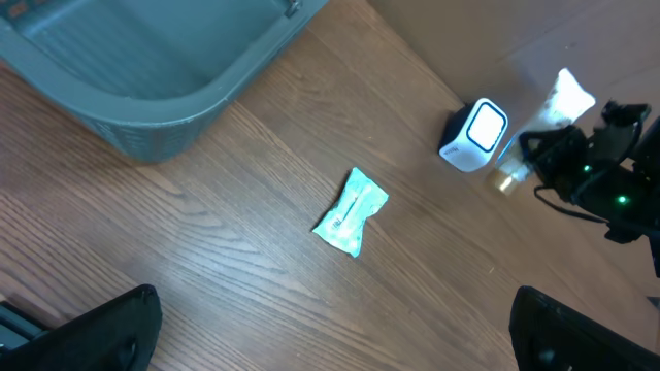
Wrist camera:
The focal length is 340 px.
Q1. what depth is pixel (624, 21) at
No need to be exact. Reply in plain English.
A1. Pixel (624, 21) is at a depth of 50 centimeters.

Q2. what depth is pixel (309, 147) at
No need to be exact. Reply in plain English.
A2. Pixel (309, 147) is at a depth of 56 centimeters.

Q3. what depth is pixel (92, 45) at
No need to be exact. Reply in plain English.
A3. Pixel (92, 45) is at a depth of 45 centimeters.

